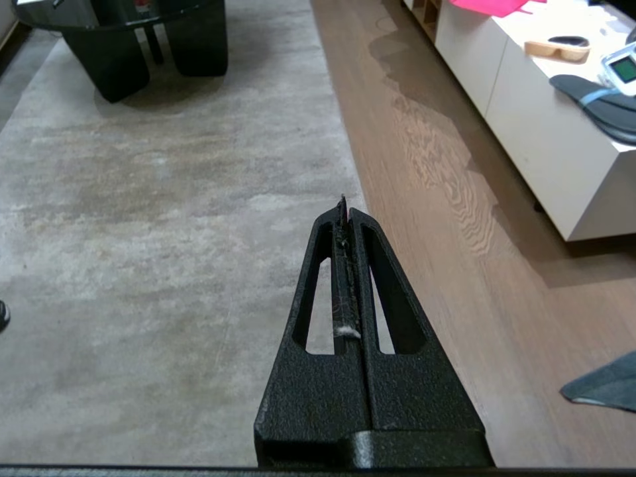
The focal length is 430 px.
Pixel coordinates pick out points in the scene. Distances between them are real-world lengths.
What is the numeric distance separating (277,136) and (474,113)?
784 mm

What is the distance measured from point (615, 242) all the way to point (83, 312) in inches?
60.65

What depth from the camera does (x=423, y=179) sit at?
146.7 centimetres

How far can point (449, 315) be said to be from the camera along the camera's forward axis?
3.664 feet

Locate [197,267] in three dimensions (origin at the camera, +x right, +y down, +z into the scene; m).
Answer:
(-0.356, 0.087, 1.252)

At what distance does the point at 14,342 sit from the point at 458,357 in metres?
1.155

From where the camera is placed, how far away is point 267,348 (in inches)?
42.36

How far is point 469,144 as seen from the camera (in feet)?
5.188

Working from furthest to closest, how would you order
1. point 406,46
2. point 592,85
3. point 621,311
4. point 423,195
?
point 406,46, point 423,195, point 621,311, point 592,85

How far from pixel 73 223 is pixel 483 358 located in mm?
1310

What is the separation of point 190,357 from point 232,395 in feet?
0.512

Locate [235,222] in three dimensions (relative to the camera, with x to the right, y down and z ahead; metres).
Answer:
(-0.265, -0.047, 1.363)

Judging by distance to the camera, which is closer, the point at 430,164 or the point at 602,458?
the point at 602,458

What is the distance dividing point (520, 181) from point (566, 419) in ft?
2.574

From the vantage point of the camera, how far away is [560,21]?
4.027ft

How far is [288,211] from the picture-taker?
138.9 centimetres

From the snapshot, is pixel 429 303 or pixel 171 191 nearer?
pixel 429 303

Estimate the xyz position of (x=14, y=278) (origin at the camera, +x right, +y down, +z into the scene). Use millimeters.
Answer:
(-913, 121, 1251)

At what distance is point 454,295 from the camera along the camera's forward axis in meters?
1.156

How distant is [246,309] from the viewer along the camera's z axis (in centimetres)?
115.0

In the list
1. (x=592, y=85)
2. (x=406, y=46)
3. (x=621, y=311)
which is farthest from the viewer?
(x=406, y=46)

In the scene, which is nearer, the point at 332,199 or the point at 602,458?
the point at 602,458

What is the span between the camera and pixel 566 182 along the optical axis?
1102 mm
